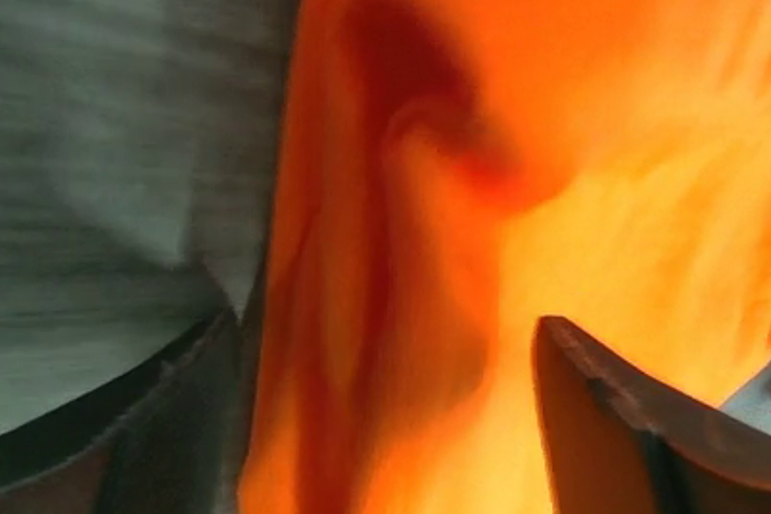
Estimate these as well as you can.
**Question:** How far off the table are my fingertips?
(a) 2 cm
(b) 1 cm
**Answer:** a

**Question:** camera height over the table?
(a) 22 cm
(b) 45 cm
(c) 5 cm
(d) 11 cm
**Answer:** d

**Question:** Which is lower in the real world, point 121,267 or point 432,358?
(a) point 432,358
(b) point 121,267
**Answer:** b

